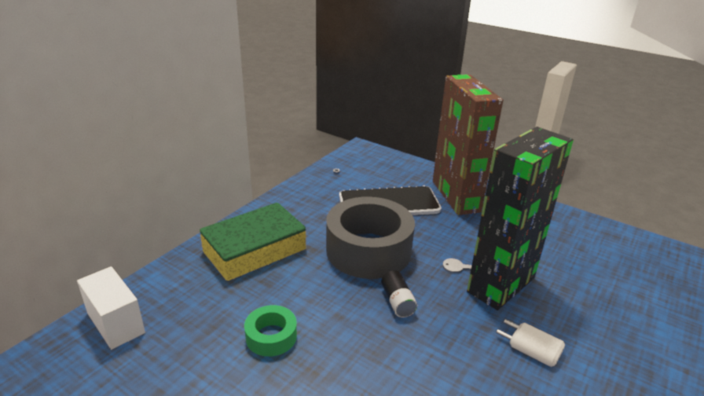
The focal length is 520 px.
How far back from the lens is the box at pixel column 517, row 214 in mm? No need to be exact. About 524 millimetres
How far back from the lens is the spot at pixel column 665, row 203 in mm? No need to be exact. About 2271 millimetres
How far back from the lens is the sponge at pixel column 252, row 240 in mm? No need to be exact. About 631 millimetres
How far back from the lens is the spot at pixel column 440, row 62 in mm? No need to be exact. About 2225 millimetres
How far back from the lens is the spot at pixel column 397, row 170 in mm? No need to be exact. About 863 millimetres
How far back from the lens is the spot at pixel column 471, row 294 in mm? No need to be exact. About 611 millimetres
